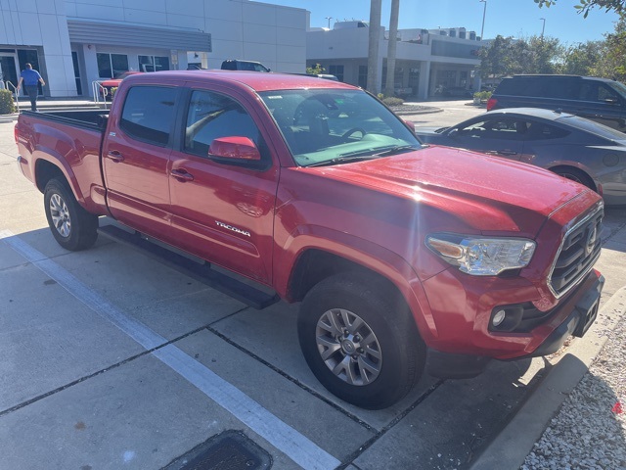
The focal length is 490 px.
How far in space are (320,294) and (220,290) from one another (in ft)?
3.14

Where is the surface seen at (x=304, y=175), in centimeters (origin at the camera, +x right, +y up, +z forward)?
(-5, 37, 309)

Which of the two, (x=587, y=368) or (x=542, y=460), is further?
(x=587, y=368)

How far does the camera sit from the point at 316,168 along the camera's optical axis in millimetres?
3188

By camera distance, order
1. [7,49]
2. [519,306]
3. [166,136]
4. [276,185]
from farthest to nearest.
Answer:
1. [7,49]
2. [166,136]
3. [276,185]
4. [519,306]

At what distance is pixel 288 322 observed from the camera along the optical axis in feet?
13.8

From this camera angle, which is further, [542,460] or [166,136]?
[166,136]

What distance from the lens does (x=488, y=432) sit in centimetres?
294

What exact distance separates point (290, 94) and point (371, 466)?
260cm

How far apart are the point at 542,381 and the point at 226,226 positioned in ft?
7.99

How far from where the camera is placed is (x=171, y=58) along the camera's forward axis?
33094 mm

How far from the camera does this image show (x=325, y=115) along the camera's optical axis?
3770 mm

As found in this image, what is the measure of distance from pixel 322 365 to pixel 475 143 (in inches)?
220

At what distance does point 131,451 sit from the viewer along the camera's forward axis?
2.70 meters

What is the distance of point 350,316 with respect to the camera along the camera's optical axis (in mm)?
2963

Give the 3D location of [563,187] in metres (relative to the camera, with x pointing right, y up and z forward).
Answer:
(1.66, 0.31, 3.24)

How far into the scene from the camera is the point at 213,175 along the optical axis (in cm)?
358

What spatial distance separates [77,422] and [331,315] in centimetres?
163

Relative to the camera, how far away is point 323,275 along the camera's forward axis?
3307mm

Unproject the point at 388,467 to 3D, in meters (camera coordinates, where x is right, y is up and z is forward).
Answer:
(0.41, -1.25, 2.64)

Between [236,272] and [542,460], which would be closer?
[542,460]

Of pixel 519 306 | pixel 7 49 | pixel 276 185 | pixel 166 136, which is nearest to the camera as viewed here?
pixel 519 306

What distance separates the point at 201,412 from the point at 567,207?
2536 millimetres
